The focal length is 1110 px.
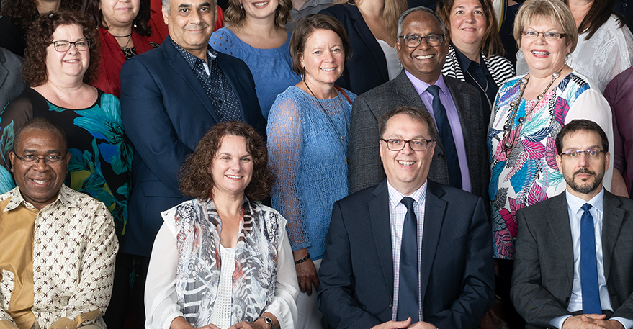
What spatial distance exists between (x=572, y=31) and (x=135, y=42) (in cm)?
178

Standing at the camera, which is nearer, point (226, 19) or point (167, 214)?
point (167, 214)

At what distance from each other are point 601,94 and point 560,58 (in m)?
0.20

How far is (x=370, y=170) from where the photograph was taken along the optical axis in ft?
13.1

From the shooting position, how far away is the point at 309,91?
4141 millimetres

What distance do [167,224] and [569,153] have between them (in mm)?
1378

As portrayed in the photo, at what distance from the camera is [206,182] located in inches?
151

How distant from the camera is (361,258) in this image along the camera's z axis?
383 cm

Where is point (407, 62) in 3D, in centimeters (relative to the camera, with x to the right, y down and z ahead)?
(34, -37, 406)

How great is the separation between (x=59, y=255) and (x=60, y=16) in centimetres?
92

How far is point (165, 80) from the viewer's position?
413 cm

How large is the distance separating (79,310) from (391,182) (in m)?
1.14

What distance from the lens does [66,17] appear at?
4203 millimetres

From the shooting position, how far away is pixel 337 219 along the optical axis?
153 inches

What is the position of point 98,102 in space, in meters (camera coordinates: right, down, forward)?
(-0.80, -0.23, 4.26)

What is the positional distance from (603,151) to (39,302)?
1.98 metres

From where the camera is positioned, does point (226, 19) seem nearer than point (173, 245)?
No

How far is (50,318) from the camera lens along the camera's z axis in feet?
12.7

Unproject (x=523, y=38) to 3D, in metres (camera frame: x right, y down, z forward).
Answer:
(0.76, -0.46, 4.04)

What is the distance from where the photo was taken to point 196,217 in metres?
3.82
